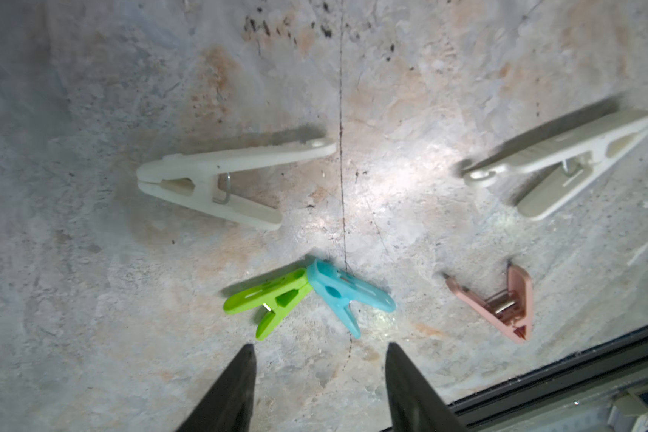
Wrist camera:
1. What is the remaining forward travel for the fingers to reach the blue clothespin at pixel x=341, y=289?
about 0.041 m
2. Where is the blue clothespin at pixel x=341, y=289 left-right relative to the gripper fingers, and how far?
0.011 m right
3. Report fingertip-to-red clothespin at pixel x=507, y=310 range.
about 0.141 m
